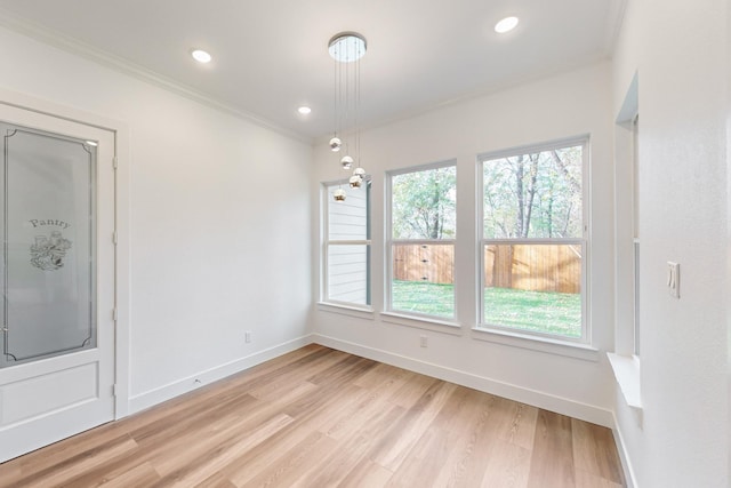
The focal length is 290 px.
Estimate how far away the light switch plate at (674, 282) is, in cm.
102.6
